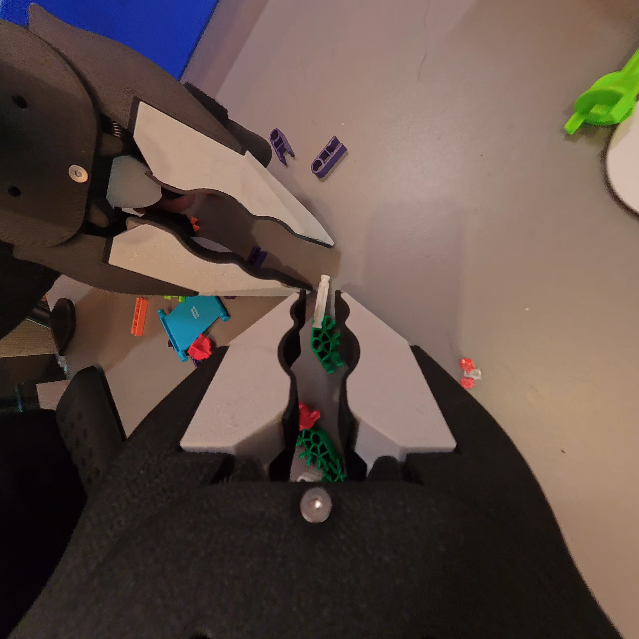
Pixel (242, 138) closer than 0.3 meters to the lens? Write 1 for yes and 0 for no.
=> 1
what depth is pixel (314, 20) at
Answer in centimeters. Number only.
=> 17.5
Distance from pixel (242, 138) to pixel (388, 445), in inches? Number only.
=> 6.0
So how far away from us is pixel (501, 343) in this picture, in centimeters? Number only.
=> 12.6
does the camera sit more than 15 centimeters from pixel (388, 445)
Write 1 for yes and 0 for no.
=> 0
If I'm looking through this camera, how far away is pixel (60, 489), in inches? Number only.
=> 11.1
